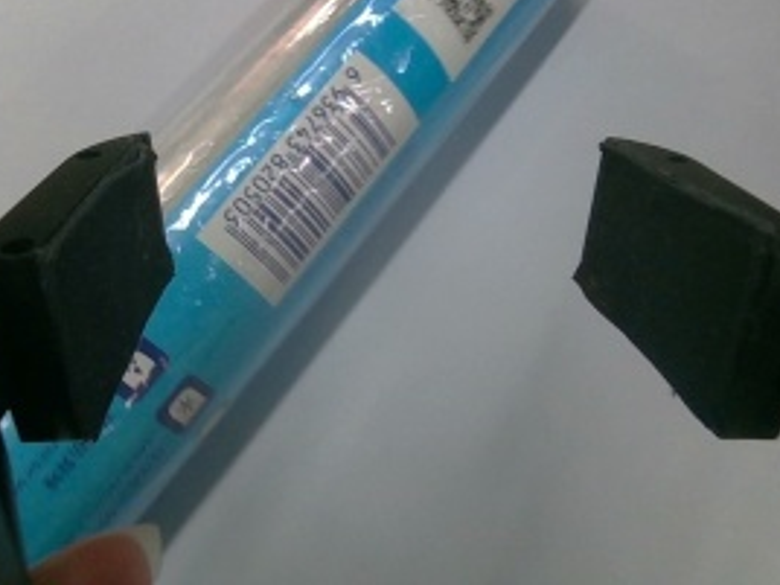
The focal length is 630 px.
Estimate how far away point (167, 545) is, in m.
0.17
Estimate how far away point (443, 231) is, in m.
0.20
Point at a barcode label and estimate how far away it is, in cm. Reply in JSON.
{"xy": [269, 228], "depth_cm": 14.7}
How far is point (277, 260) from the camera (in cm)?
14.9
